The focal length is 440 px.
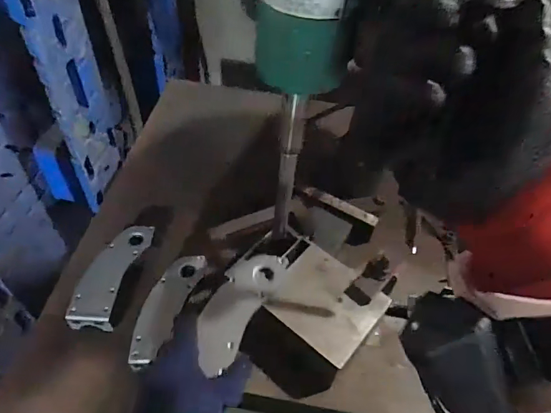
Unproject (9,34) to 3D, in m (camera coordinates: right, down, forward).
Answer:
(-0.493, -0.320, 0.807)

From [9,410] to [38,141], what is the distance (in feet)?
1.956

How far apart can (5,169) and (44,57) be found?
0.880 feet

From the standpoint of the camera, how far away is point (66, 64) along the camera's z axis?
2.635 feet

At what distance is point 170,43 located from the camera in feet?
3.914

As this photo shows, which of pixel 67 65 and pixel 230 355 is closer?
pixel 230 355

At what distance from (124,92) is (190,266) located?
482mm

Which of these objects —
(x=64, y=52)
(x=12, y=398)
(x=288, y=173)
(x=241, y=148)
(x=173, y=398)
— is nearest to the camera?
(x=173, y=398)

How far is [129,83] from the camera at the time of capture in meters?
0.951

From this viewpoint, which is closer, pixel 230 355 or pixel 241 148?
pixel 230 355

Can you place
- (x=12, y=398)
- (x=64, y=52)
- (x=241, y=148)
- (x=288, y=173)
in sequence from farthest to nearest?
(x=241, y=148), (x=64, y=52), (x=12, y=398), (x=288, y=173)

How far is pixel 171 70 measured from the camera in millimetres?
1230

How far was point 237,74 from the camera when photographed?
4.057ft

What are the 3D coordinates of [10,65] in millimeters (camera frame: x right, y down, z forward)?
(-504, -268, 828)

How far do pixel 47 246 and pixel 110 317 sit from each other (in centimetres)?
50.9

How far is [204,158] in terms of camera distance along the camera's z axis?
912 millimetres

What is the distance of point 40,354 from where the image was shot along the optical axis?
0.599 meters

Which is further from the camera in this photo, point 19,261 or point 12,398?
point 19,261

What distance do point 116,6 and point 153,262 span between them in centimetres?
68.9

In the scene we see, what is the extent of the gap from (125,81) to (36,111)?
198 millimetres

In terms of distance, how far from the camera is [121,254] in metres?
0.676

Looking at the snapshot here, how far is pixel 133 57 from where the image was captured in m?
1.128

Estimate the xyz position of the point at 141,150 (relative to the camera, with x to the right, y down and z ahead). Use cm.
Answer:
(-26.7, -11.2, 87.2)
